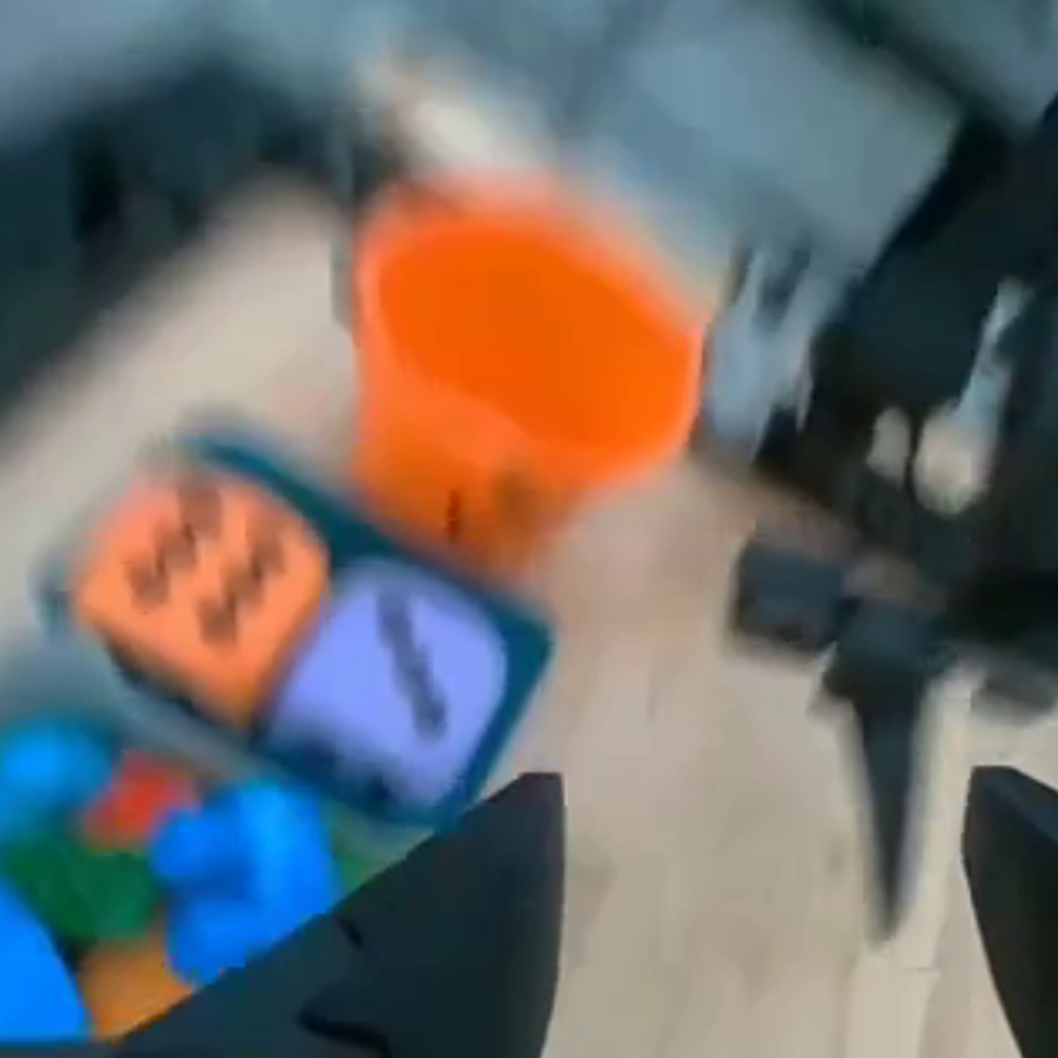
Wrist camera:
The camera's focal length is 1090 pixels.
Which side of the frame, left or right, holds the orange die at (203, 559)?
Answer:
left
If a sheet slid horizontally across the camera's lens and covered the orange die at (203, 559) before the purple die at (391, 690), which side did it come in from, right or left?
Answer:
left
